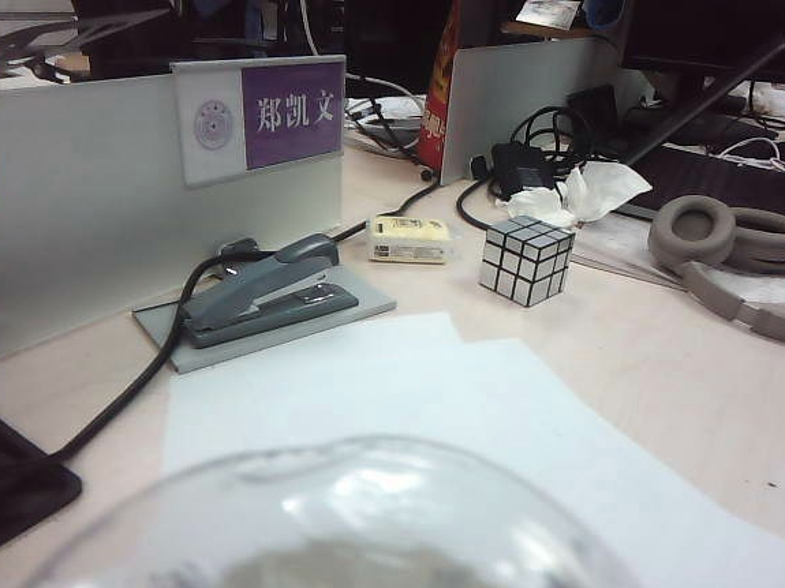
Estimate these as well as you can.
Query: Looking down the gripper's axis, how far ahead of the tips is the stapler near (x=281, y=289)?
Result: Close to 351 mm.
Query: How far to the side of the end effector does the stapler near (x=281, y=289) lie?
Result: 106 mm to the left, roughly.
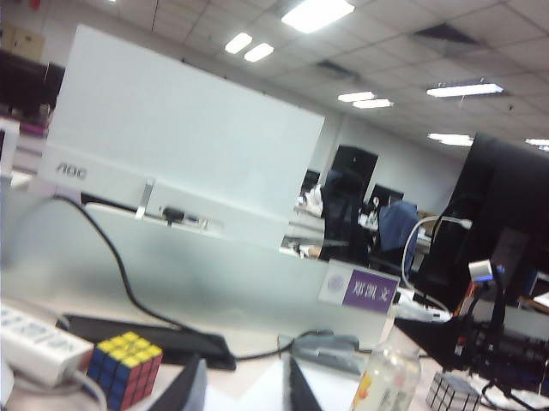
Query: Looking down the gripper's axis, how far ahead of the tips is the power strip near (x=39, y=350)?
Result: Close to 235 mm.
Query: How far to the side of the end effector does the power strip near (x=39, y=350) lie?
Result: 264 mm to the left, roughly.
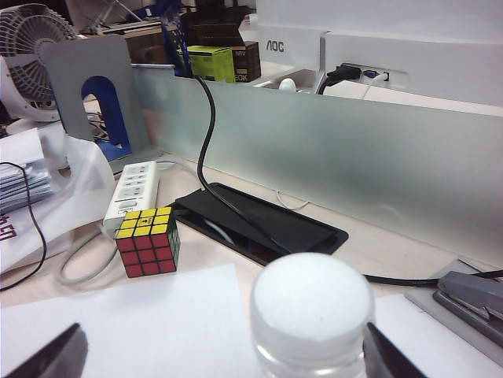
Query: Looking down the gripper's axis, how far ahead of the tips is the stapler near (x=472, y=297)?
Result: Close to 165 mm.
Query: How far to the side of the end effector does the stapler near (x=472, y=297) lie?
Result: 199 mm to the right, roughly.
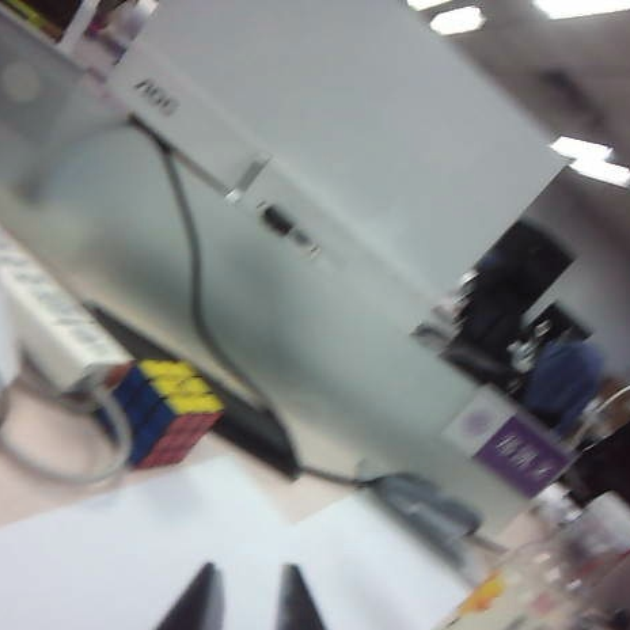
Query: Looking down the gripper's axis, how far ahead of the tips is the white power strip near (x=63, y=338)?
Result: Close to 322 mm.
Query: How far to the side of the end effector does the white power strip near (x=63, y=338) lie?
Result: 174 mm to the left, roughly.
